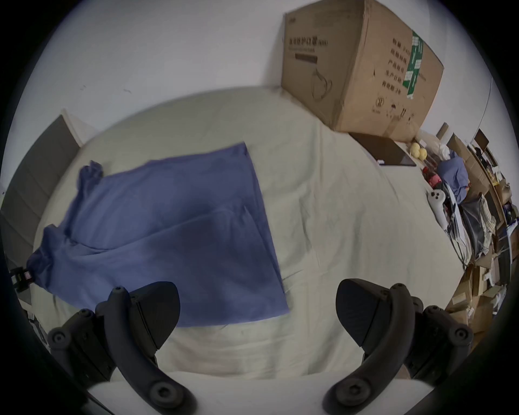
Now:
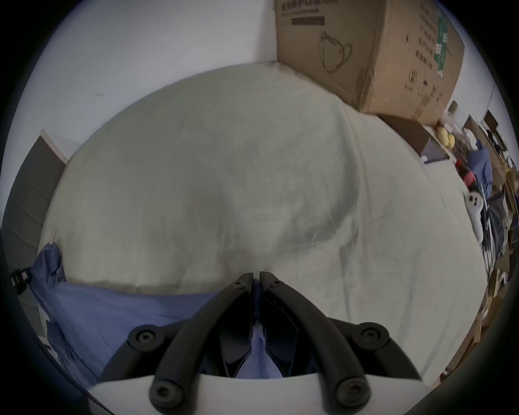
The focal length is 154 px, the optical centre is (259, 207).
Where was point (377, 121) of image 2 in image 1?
[346, 137]
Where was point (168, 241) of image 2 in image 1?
[202, 191]
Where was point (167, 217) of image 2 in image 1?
[201, 179]
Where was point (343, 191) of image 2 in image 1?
[306, 173]
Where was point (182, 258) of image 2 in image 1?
[211, 199]
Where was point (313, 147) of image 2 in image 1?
[291, 151]
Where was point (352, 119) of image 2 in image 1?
[324, 135]
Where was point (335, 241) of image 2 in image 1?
[298, 196]
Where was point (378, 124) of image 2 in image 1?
[345, 139]
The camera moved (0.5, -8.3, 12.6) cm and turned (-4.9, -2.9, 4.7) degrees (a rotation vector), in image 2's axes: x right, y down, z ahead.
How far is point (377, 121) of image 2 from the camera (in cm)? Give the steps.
Match in image 1: (346, 137)
Lens distortion: too large to triangulate
Depth: about 24.0 cm
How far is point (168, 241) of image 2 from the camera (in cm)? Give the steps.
Match in image 1: (202, 191)
Lens distortion: too large to triangulate
Depth: about 14.7 cm
